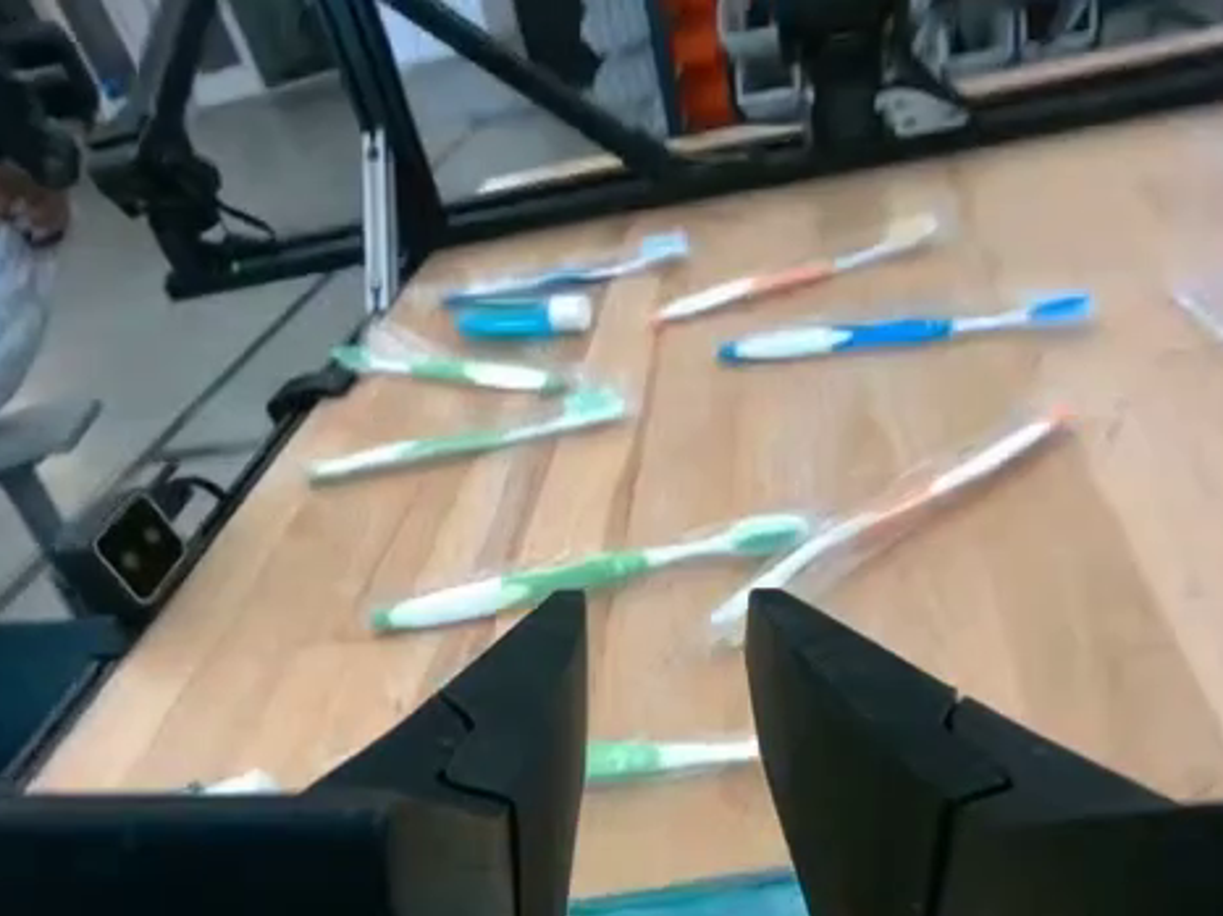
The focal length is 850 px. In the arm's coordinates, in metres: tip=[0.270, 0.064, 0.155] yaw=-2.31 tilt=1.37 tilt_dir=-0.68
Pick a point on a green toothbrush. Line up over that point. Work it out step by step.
Green toothbrush: pixel (757, 536)
Spot straight below the gripper: below the image
Error right in the image: about 0.019 m
Error up in the image: about 0.187 m
Image right, in the arm's axes = (cos(yaw), sin(yaw)) = (cos(-2.31), sin(-2.31)) = (-0.674, -0.739)
Image up, in the arm's axes = (-sin(yaw), cos(yaw)) = (0.739, -0.674)
Move = error right * image right + error up * image up = 0.019 * (-0.674, -0.739) + 0.187 * (0.739, -0.674) = (0.125, -0.140) m
New position = tip + move = (0.270, 0.064) + (0.125, -0.140) = (0.395, -0.076) m
Distance to move = sqrt(0.125^2 + (-0.140)^2) = 0.188 m
Already lined up (within 0.02 m)? 0.188 >= 0.02, so no
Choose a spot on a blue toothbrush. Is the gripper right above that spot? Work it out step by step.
Blue toothbrush: pixel (1056, 311)
Spot straight below the gripper: below the image
Error right in the image: about 0.187 m
Error up in the image: about 0.308 m
Image right, in the arm's axes = (cos(yaw), sin(yaw)) = (cos(-2.31), sin(-2.31)) = (-0.674, -0.739)
Image up, in the arm's axes = (-sin(yaw), cos(yaw)) = (0.739, -0.674)
Move = error right * image right + error up * image up = 0.187 * (-0.674, -0.739) + 0.308 * (0.739, -0.674) = (0.102, -0.346) m
New position = tip + move = (0.270, 0.064) + (0.102, -0.346) = (0.372, -0.282) m
Distance to move = sqrt(0.102^2 + (-0.346)^2) = 0.361 m
Lined up (within 0.02 m)? 0.361 >= 0.02, so no
